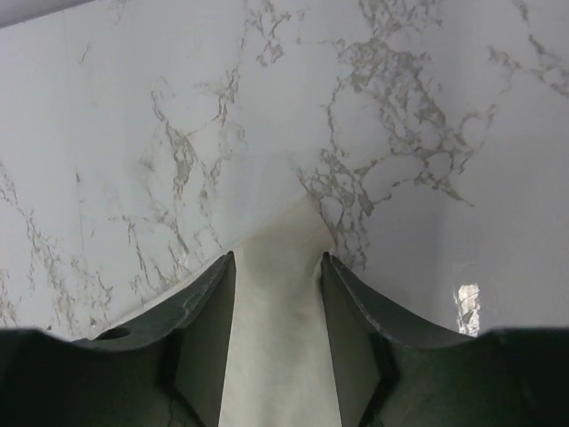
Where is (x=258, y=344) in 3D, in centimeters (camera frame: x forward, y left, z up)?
(16.9, 1.2, -6.1)

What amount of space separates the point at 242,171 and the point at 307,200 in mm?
33

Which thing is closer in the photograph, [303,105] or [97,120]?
[303,105]

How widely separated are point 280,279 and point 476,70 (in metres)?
0.112

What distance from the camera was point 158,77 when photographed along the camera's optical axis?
0.580 feet

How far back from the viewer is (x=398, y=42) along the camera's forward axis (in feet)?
0.452

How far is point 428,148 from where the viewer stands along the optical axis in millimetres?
137

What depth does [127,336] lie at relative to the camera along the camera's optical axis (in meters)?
0.072

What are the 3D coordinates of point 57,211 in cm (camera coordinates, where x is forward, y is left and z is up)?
(20.8, 13.2, 0.1)

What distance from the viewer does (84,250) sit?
8.02 inches

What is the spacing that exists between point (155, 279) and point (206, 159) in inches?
2.72

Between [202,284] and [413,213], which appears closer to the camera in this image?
[202,284]

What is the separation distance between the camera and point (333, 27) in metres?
0.146

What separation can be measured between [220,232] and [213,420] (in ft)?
0.269

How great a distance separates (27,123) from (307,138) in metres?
0.174

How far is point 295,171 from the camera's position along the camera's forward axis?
0.513ft

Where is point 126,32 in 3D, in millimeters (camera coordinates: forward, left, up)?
(182, 81, 92)

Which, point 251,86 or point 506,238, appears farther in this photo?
point 251,86

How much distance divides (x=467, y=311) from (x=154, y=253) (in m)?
0.146

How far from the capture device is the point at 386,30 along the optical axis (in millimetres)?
139

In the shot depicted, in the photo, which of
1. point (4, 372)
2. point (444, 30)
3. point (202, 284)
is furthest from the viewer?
point (444, 30)

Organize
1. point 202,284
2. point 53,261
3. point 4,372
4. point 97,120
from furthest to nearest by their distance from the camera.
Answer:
1. point 53,261
2. point 97,120
3. point 202,284
4. point 4,372

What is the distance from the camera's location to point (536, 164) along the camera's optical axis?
125 millimetres
